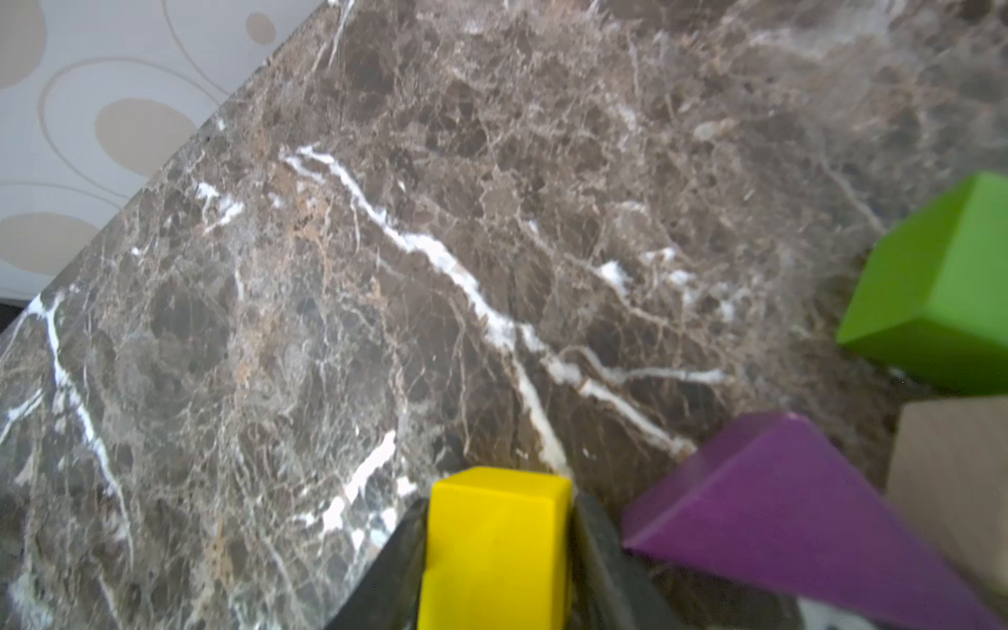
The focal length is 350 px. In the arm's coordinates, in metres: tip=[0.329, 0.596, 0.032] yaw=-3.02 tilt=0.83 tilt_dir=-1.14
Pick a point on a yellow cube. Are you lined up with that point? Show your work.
Yellow cube: pixel (494, 550)
Where the gripper would land if lowered vertically: (503, 513)
Error right in the image ≈ 0.004 m
Error up in the image ≈ -0.003 m
Image right, in the arm's axes = (cos(yaw), sin(yaw)) = (cos(-3.02), sin(-3.02)) = (-0.993, -0.121)
Image up, in the arm's axes = (-sin(yaw), cos(yaw)) = (0.121, -0.993)
Move = error right × image right + error up × image up = 0.004 × (-0.993, -0.121) + (-0.003) × (0.121, -0.993) = (-0.004, 0.002) m
New position = tip + move = (0.329, 0.596) + (-0.004, 0.002) = (0.325, 0.598) m
Distance to move = √((-0.004)² + 0.002²) = 0.004 m
Lined up (within 0.02 m)? 0.004 < 0.02, so yes
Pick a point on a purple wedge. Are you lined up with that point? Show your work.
Purple wedge: pixel (763, 503)
Where the gripper would land if lowered vertically: (503, 513)
Error right in the image ≈ 0.055 m
Error up in the image ≈ 0.008 m
Image right, in the arm's axes = (cos(yaw), sin(yaw)) = (cos(-3.02), sin(-3.02)) = (-0.993, -0.121)
Image up, in the arm's axes = (-sin(yaw), cos(yaw)) = (0.121, -0.993)
Move = error right × image right + error up × image up = 0.055 × (-0.993, -0.121) + 0.008 × (0.121, -0.993) = (-0.054, -0.015) m
New position = tip + move = (0.329, 0.596) + (-0.054, -0.015) = (0.275, 0.581) m
Distance to move = √((-0.054)² + (-0.015)²) = 0.056 m
Lined up (within 0.02 m)? 0.056 ≥ 0.02, so no
